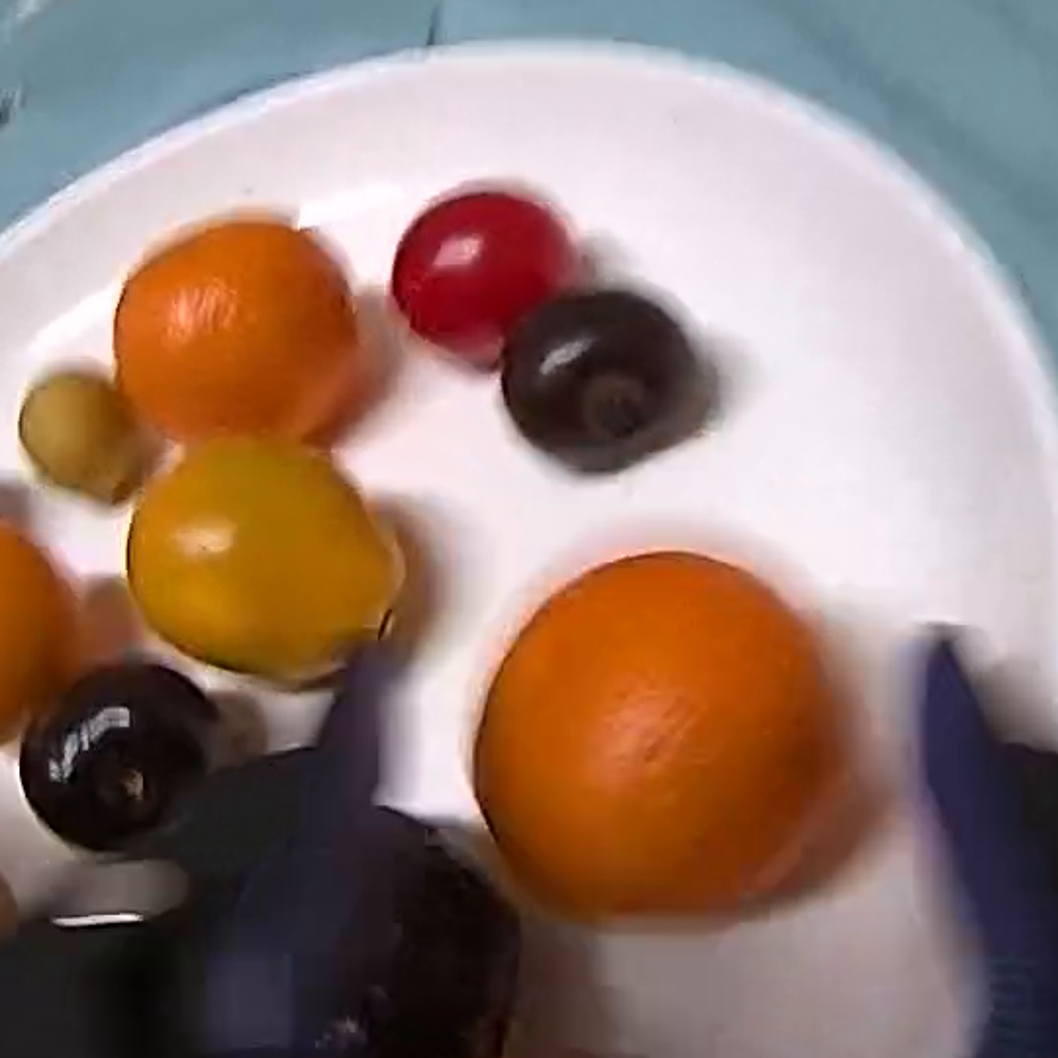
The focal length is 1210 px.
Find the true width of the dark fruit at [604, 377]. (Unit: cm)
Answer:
~3.0 centimetres
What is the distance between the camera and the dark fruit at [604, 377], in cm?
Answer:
~18.1 centimetres
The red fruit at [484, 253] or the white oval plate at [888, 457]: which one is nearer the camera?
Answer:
the white oval plate
